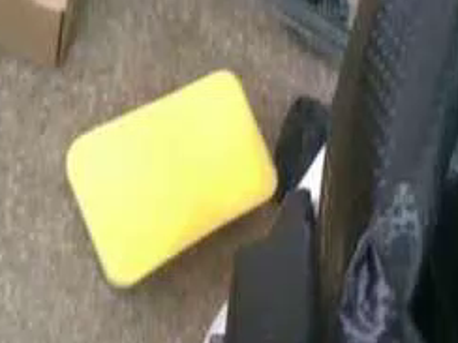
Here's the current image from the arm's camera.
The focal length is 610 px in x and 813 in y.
The distance from the camera to the yellow sponge is 357 millimetres.
The maximum extent of the yellow sponge is roughly 115 millimetres.
